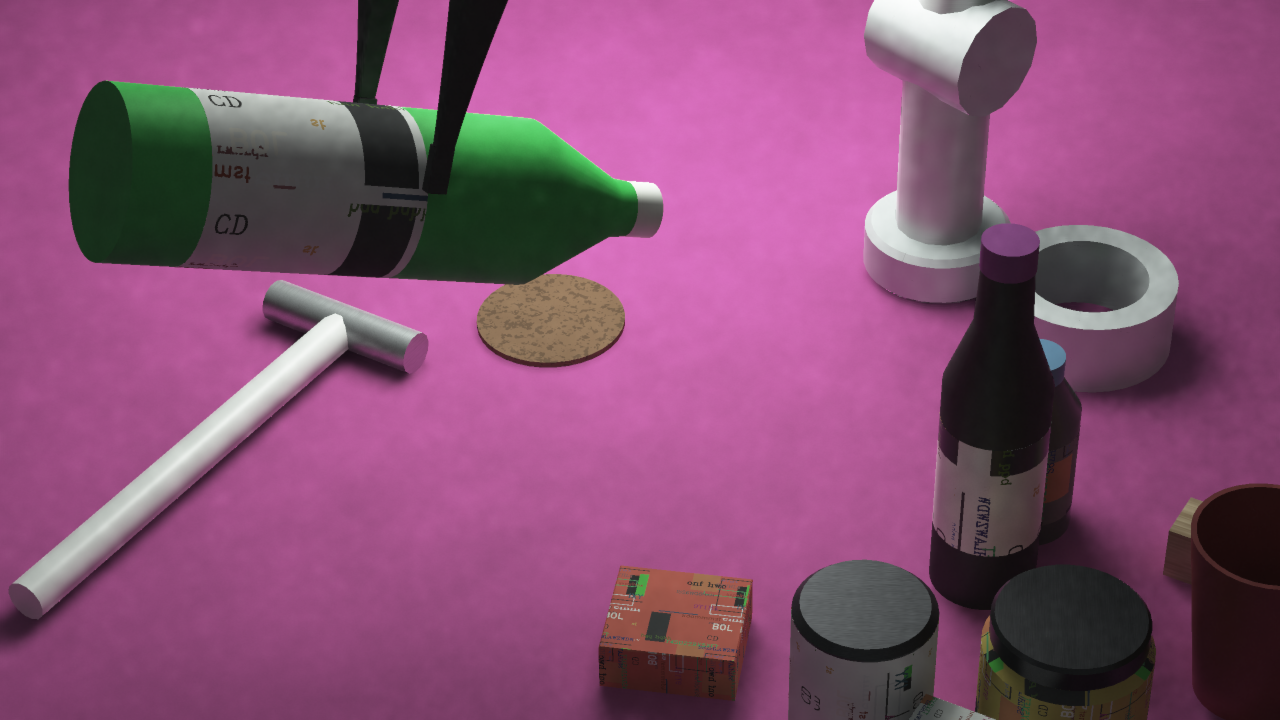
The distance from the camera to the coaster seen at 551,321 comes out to 1.72 m.
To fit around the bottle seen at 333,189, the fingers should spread 0.09 m.
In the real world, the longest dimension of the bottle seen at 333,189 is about 0.32 m.
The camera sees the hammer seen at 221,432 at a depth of 1.61 m.
